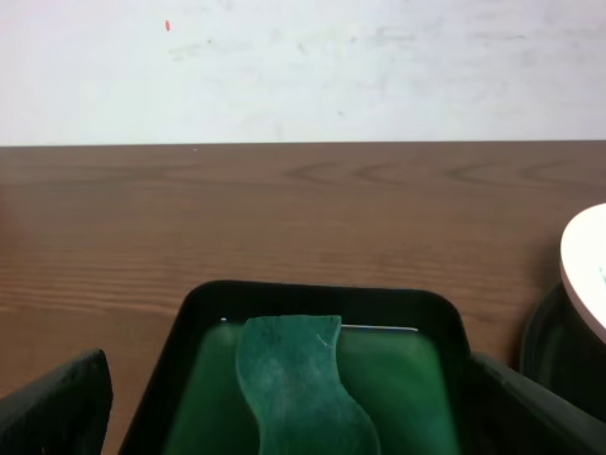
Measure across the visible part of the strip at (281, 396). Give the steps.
Real size ~ 5.6 cm
Opposite edges: (249, 406), (339, 379)
Apparent size = sqrt((339 - 249)**2 + (406 - 379)**2) = 94 px
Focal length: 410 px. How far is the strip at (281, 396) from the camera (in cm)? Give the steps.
Depth = focal length * real size / apparent size = 410 * 5.6 / 94 = 24.4 cm
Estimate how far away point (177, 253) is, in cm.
39.9
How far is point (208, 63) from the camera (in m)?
0.539
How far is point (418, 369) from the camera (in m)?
0.276
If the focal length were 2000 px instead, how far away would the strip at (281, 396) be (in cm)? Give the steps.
Depth = focal length * real size / apparent size = 2000 * 5.6 / 94 = 119.1 cm
